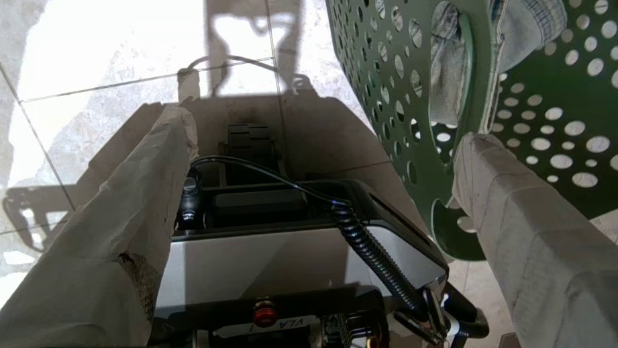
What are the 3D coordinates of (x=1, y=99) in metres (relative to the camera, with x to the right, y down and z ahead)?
(-0.412, -0.099, 0.555)

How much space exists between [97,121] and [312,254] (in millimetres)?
374

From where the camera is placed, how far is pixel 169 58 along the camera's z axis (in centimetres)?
58.8

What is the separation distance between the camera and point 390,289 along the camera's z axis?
1.625 ft

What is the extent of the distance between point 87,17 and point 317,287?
1.442 ft

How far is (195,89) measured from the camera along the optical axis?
2.031ft

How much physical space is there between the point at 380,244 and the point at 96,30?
0.444 m

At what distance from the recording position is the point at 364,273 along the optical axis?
1.610 ft

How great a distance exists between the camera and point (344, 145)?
0.730m

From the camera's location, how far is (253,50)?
24.19 inches

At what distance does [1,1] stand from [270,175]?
389 mm

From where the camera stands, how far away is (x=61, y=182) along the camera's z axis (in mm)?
635

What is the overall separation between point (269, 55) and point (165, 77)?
5.95 inches

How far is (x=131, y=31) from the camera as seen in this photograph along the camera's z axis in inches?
21.93

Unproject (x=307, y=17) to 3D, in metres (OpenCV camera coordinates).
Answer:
(-0.003, -0.222, 0.612)

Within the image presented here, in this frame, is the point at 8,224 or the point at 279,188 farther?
the point at 8,224

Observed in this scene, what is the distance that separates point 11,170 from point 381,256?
53.6cm

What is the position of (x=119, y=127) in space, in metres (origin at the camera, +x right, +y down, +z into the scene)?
(-0.276, -0.067, 0.618)

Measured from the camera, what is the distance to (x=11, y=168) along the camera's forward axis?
60.6cm
